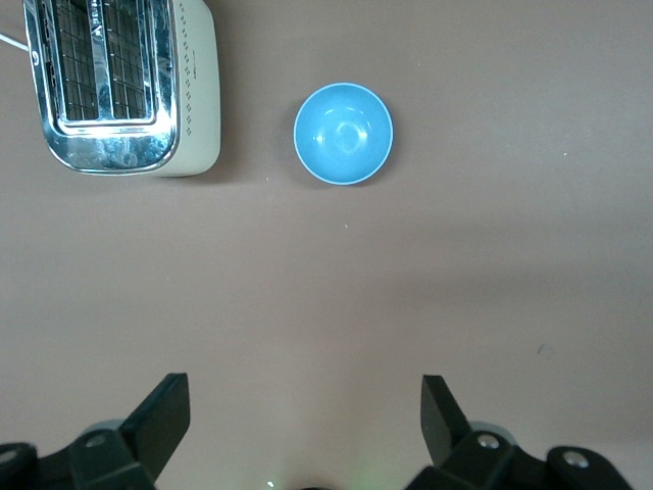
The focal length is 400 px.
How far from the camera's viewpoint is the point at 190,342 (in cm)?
65.4

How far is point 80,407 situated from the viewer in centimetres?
68.0

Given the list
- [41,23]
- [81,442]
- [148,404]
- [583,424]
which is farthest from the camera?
[583,424]

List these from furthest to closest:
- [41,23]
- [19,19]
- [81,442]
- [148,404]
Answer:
[19,19]
[41,23]
[148,404]
[81,442]

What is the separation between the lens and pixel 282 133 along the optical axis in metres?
0.597

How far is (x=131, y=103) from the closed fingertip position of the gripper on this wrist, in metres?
0.432

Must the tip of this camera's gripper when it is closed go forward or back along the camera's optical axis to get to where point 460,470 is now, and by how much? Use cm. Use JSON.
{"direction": "back", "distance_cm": 6.9}

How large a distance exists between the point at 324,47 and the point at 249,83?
0.123m

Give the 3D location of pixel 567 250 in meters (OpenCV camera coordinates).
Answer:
(0.372, 0.002, 0.613)

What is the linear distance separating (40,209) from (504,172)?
2.386 ft

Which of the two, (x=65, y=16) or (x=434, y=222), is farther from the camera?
(x=434, y=222)

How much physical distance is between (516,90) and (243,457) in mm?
743

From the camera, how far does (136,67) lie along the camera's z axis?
0.459 meters

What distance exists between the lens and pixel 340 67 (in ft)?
1.902

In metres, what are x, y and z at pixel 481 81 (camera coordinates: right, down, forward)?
(0.222, -0.246, 0.575)

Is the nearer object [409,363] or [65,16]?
[65,16]

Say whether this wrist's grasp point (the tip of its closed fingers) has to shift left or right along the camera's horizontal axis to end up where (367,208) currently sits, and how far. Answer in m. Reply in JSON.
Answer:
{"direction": "right", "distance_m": 0.069}

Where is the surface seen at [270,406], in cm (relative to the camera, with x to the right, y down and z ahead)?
(-10.0, 26.8, 67.0)

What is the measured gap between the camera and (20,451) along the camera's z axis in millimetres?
103

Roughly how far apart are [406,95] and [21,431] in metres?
0.859

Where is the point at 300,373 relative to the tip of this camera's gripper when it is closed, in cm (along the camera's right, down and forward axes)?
(-3.8, 14.4, 49.4)

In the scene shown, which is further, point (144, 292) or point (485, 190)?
point (144, 292)

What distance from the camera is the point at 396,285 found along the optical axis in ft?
2.065

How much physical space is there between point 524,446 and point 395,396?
24.2 centimetres

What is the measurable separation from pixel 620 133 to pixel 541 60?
0.530 feet

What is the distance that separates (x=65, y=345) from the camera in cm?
66.1

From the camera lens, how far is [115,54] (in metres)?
0.434
